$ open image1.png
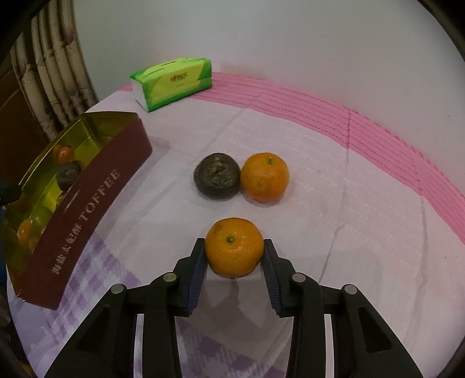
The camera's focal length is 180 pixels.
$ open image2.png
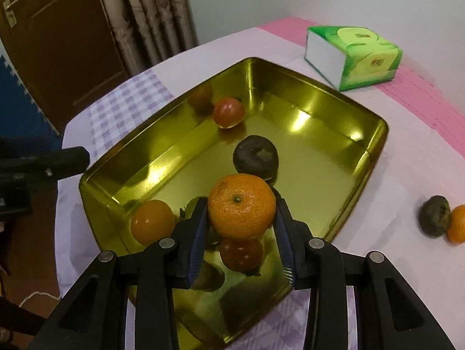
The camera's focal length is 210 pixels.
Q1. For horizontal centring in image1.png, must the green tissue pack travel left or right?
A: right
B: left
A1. A: right

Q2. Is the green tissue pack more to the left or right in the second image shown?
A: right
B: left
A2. A: right

